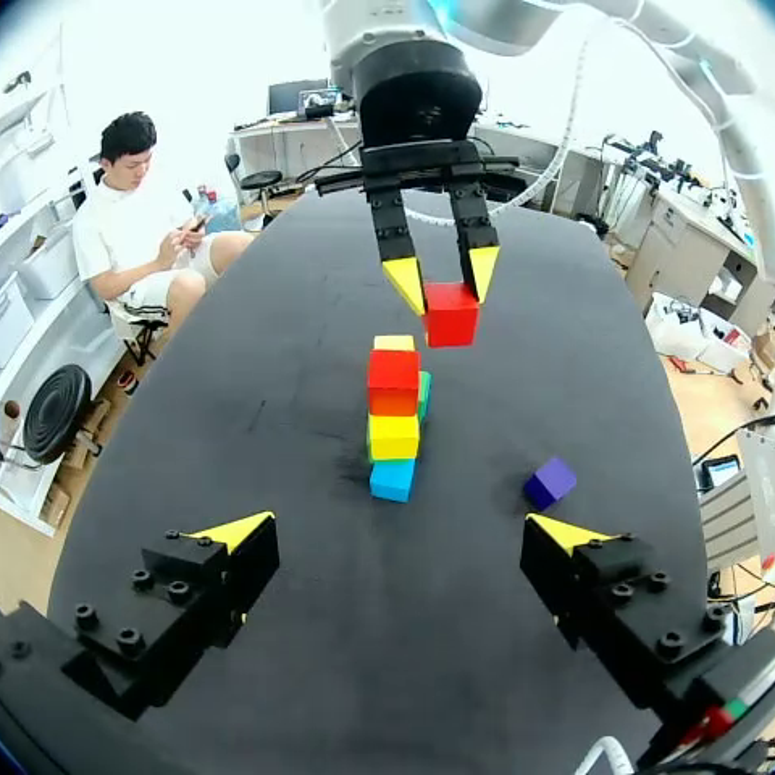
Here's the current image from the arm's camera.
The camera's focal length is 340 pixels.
Scanning the photo from the right edge inward, does the yellow cube seen at 391,435 show up earlier than the purple cube seen at 549,485?
no

If I poke the right side of the yellow cube seen at 391,435, as seen in the image, does it move closer to the purple cube seen at 549,485?
no

